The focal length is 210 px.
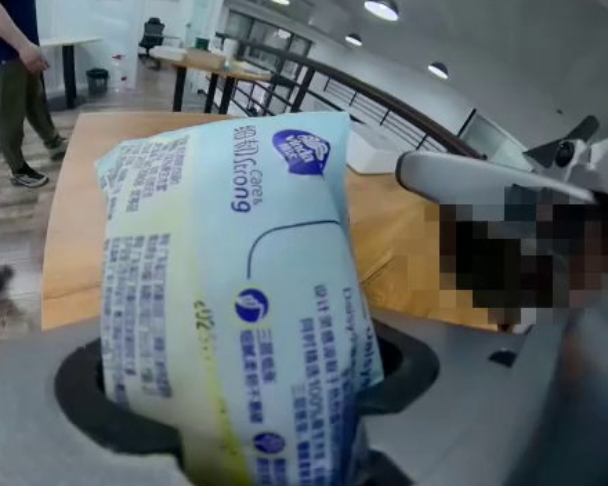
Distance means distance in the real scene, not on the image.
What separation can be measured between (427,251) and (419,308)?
186mm

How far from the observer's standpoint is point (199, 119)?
41.2 cm

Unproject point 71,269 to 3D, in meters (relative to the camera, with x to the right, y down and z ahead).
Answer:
(-0.227, 0.041, 0.132)

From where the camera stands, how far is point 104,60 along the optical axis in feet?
3.802

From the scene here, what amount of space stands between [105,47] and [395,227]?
3.418 meters

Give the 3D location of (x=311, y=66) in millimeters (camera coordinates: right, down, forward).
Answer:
(125, -1285, 1234)

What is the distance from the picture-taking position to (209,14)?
5.038ft

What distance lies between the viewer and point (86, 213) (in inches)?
6.52

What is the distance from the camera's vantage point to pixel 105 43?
102.1cm

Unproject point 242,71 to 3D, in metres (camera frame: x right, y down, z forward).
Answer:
(-0.371, -1.178, 1.086)

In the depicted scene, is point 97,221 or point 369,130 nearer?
point 97,221

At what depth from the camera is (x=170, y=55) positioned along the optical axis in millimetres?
769

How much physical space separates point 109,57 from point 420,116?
3.355m

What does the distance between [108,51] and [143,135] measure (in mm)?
2984

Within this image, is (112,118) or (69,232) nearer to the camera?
(69,232)

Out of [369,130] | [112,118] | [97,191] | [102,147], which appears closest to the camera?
[97,191]

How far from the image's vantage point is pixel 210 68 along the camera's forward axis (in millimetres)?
848

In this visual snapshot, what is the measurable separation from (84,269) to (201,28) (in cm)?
354.4

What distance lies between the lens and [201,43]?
2.828 ft

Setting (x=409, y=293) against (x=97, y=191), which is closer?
(x=97, y=191)

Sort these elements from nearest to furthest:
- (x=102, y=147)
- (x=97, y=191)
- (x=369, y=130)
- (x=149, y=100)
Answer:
(x=97, y=191) < (x=102, y=147) < (x=369, y=130) < (x=149, y=100)

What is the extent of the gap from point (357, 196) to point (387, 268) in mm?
192

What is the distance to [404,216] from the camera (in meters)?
0.541
